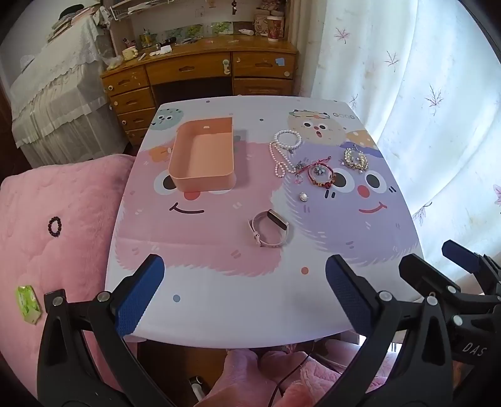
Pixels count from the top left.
<question>How wide is the peach box from the gripper's point of view?
1) 50.3 centimeters
2) 95.2 centimeters
3) 14.1 centimeters
4) 26.6 centimeters</question>
<answer>3) 14.1 centimeters</answer>
<question>For the pink cushion at (82, 194) and the peach box, whose distance to the camera is larger?
1) the peach box
2) the pink cushion</question>
<answer>2) the pink cushion</answer>
